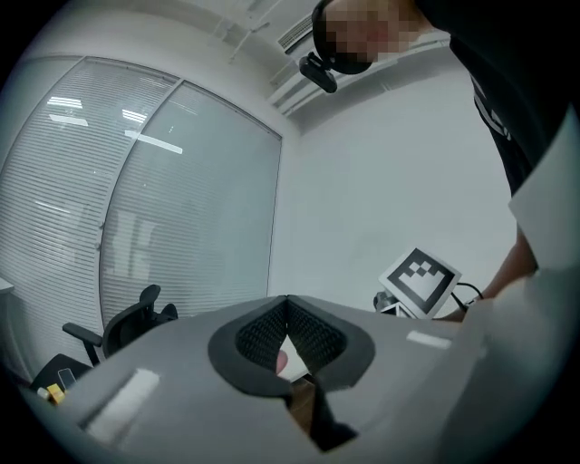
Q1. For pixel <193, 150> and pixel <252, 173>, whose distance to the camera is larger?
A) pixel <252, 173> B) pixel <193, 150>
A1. A

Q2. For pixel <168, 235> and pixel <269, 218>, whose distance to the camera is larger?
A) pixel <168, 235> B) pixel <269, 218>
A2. B

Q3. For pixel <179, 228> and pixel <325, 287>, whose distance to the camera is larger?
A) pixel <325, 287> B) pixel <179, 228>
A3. A

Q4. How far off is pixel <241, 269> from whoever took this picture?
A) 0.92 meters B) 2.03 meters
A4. A

